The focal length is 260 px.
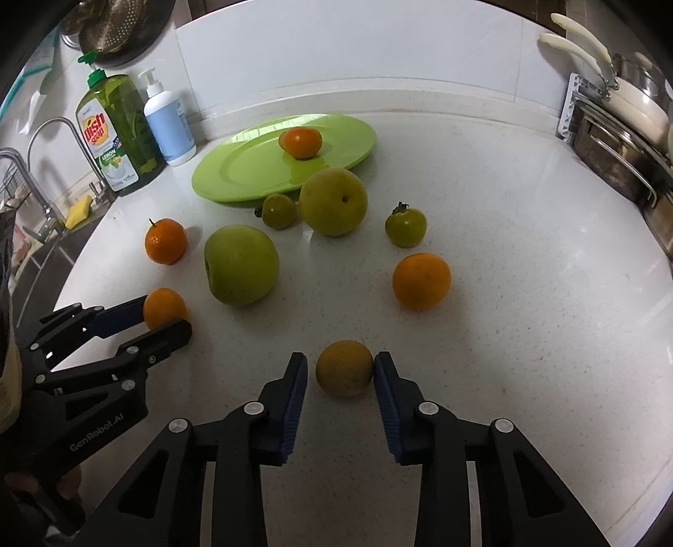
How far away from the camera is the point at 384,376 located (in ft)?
0.323

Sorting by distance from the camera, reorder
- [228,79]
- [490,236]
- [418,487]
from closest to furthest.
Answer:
1. [418,487]
2. [490,236]
3. [228,79]

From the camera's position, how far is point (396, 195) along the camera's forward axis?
21.7 cm

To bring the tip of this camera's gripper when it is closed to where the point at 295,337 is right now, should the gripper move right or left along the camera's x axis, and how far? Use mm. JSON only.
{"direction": "left", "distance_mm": 27}

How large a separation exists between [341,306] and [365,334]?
0.024 metres

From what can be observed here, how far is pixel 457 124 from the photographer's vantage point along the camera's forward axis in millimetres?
323

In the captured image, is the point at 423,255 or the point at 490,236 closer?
the point at 423,255

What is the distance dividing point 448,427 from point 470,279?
12.1 centimetres

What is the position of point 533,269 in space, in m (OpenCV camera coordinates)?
(0.150, -0.016, 0.161)

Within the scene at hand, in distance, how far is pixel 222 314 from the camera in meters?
0.165

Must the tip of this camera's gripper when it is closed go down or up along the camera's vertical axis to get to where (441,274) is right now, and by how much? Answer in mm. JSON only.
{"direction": "up", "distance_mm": 45}

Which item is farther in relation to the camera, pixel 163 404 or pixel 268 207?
pixel 268 207

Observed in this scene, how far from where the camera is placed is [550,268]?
0.160m

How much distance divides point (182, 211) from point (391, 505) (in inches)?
12.64

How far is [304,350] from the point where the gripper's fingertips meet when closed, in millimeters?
27

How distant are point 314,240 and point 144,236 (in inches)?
8.34

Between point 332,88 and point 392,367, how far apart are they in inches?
16.83

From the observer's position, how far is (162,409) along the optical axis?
0.417 ft

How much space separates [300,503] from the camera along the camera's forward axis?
9.7 cm

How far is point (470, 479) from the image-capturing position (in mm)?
94

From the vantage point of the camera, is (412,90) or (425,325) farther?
(412,90)

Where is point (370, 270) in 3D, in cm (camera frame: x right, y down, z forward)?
(2.0, -1.3, 17.3)

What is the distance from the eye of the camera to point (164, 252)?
0.181 m

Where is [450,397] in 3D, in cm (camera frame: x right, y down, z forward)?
(5.9, 5.8, 12.1)

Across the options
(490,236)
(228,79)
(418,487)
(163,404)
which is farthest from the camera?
(228,79)

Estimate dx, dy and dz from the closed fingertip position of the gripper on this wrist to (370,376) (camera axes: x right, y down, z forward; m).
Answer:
(0.013, 0.005, -0.011)

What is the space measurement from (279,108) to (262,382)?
16.43 inches
